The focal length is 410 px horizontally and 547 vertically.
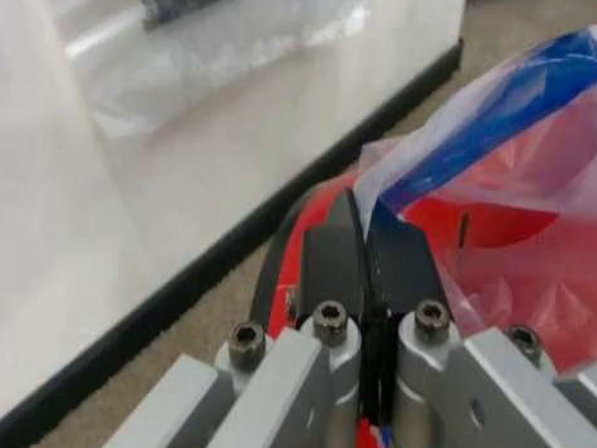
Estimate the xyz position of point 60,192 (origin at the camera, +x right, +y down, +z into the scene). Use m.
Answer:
(-0.215, -0.022, 0.384)

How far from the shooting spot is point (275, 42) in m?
0.45

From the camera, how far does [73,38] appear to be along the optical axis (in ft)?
1.01

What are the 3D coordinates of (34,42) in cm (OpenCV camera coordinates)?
(-19.8, -10.3, 31.7)

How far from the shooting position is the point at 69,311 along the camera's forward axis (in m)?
0.45

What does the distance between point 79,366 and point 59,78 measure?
0.843ft

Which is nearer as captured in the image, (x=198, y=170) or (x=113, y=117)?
(x=113, y=117)

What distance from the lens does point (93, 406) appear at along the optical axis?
1.638ft

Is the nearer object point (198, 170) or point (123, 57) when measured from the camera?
point (123, 57)

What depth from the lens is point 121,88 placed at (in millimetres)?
352

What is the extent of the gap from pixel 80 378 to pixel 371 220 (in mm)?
470

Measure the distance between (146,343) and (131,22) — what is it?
1.050 feet

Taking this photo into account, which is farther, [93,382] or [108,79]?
[93,382]

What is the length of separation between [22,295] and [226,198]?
23.8 cm

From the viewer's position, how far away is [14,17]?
0.994ft

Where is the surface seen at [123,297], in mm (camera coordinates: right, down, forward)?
(-202, 65, 492)

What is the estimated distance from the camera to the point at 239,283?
1.975 ft

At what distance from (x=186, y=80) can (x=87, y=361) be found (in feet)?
0.90

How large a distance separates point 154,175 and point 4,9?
0.589ft

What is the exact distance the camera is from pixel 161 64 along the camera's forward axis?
0.37m

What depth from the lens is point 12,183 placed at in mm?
351
